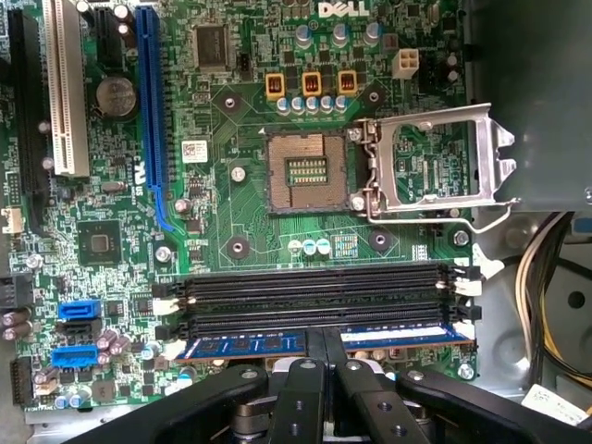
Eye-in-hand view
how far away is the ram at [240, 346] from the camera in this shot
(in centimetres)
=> Roughly 17 centimetres
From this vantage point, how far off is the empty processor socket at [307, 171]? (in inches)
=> Roughly 7 inches
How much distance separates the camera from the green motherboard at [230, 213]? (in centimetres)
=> Roughly 19 centimetres
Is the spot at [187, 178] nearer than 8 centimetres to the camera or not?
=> No
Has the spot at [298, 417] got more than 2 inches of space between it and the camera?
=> Yes
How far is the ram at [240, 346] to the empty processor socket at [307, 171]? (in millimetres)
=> Roughly 93 millimetres
